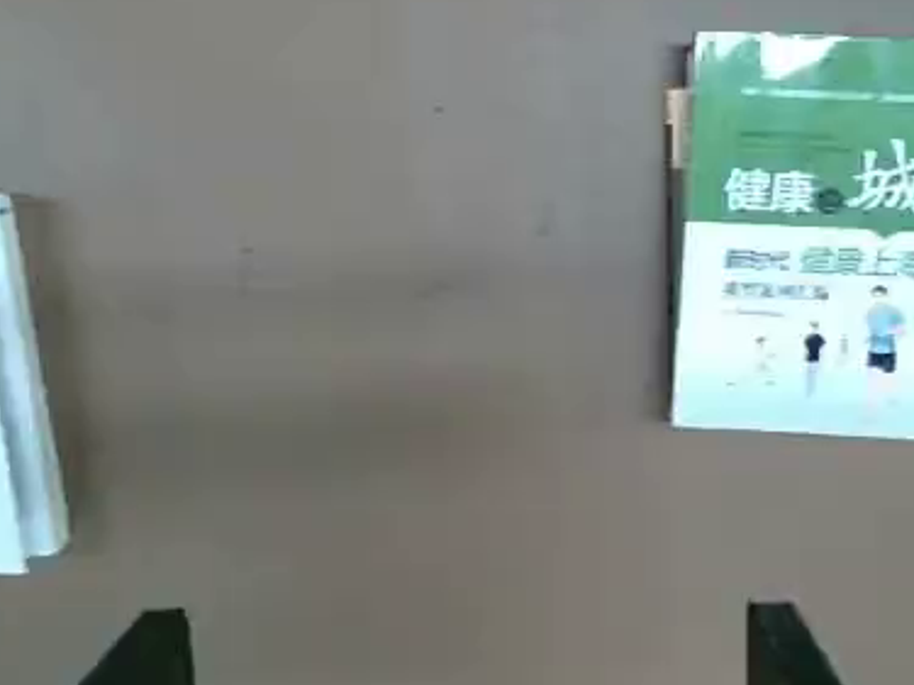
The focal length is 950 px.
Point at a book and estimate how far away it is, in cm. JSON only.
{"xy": [832, 147], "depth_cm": 55.4}
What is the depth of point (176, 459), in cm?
62.9
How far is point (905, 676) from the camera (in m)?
0.638
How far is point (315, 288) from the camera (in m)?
0.613
